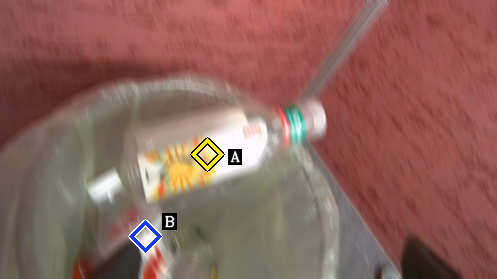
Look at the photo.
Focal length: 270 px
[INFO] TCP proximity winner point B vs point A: point A
